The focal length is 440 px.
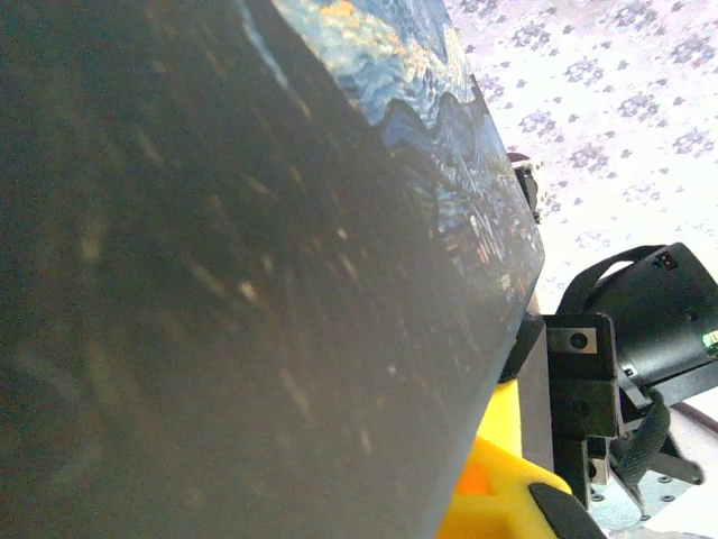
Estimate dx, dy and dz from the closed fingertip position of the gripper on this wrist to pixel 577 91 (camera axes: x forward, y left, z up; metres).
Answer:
(0.510, -0.293, 0.282)

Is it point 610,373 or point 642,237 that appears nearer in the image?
point 610,373

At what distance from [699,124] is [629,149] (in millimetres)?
87

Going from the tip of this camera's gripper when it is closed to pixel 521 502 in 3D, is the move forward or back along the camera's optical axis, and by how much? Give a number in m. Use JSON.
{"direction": "back", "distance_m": 0.036}

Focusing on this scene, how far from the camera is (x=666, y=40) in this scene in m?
0.57

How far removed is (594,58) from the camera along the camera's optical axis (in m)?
0.59

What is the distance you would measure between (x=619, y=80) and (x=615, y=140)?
79 mm

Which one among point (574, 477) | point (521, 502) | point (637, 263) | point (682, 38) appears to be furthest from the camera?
point (682, 38)

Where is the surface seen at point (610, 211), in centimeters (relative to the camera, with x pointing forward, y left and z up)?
(62.2, -35.0, 8.3)

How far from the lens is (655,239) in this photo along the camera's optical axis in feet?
2.02

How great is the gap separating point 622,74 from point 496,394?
646 mm

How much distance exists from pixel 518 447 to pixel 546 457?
0.03 metres

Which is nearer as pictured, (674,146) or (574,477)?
(574,477)

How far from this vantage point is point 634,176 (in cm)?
60.7

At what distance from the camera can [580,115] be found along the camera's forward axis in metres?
0.61

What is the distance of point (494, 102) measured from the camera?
628 millimetres

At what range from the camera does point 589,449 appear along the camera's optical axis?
0.15 m

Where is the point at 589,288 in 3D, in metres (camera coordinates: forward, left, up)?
(0.225, -0.116, -0.009)

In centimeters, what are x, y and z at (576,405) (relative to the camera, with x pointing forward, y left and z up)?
(15.3, -7.4, -4.7)

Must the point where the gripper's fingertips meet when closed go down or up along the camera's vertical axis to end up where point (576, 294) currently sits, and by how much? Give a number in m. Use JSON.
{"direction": "up", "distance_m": 0.022}

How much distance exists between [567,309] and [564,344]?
0.07 meters

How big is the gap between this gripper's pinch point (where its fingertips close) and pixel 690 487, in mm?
234

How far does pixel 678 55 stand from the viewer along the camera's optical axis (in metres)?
0.57

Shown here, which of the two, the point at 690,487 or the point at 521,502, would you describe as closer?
the point at 521,502

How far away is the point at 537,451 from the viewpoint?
124 mm

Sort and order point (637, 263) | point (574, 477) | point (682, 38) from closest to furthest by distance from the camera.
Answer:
point (574, 477), point (637, 263), point (682, 38)

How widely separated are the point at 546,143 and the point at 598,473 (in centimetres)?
56.0
